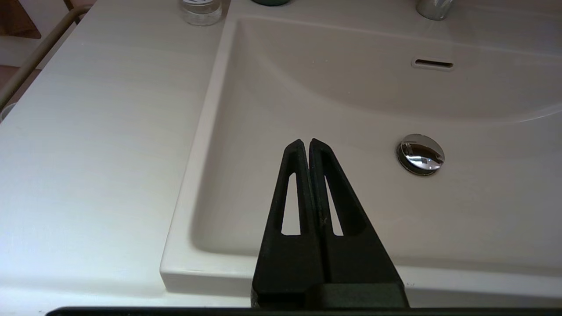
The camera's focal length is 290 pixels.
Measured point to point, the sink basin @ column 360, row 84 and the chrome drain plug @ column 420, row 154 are 6 in apart.
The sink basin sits 18 in from the camera.
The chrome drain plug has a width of 3 in.
